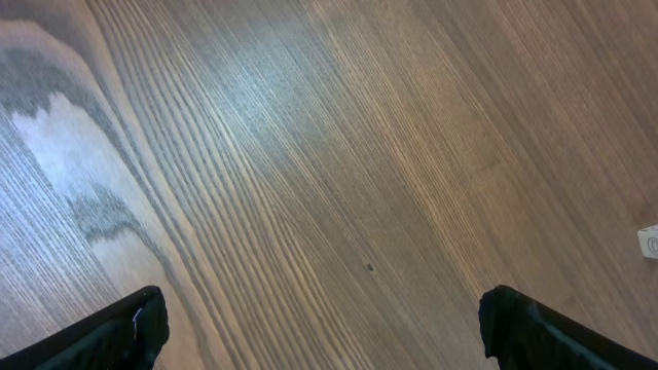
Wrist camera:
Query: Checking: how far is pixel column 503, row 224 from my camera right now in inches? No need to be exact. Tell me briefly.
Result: Depth: 13 inches.
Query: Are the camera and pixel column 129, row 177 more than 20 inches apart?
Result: Nope.
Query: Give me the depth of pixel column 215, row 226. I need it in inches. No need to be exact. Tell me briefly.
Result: 12 inches.
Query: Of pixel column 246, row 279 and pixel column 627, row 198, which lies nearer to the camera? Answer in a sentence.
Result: It's pixel column 246, row 279.
